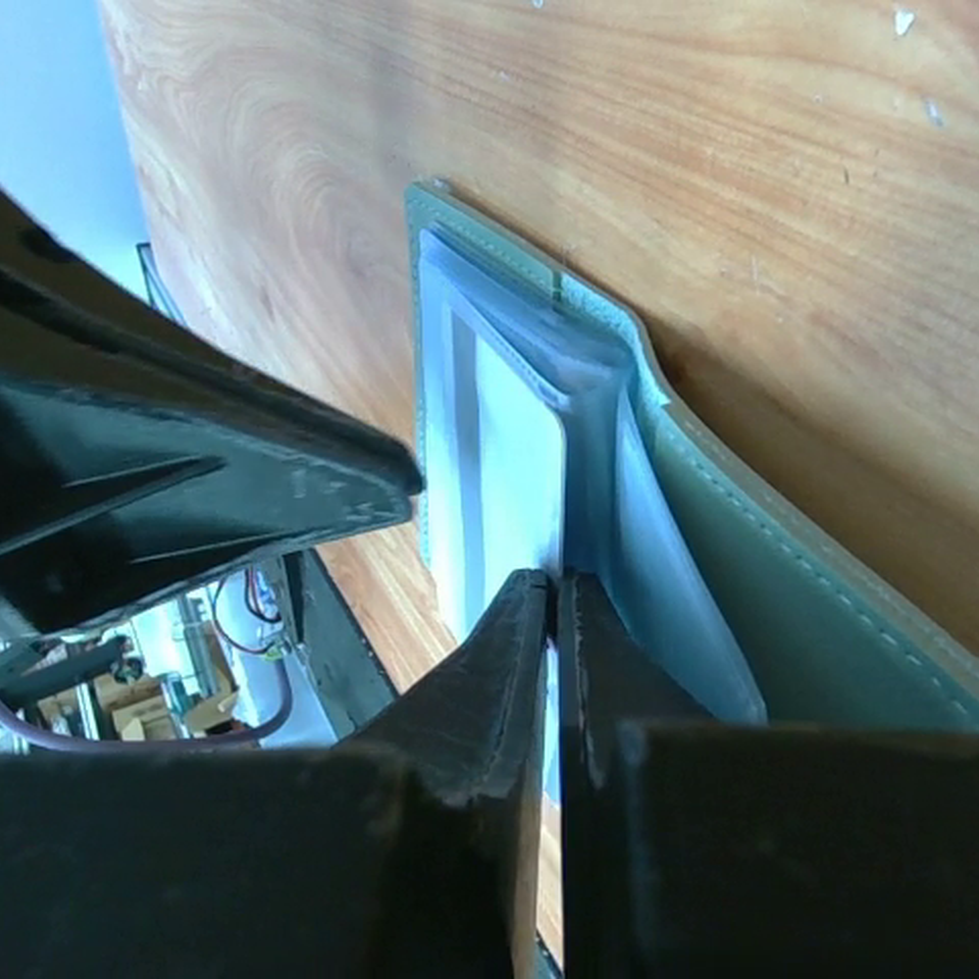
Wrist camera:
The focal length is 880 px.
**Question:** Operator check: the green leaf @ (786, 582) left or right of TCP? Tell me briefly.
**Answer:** Right, as far as I can tell.

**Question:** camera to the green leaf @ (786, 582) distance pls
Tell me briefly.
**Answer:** Roughly 11.2 cm.

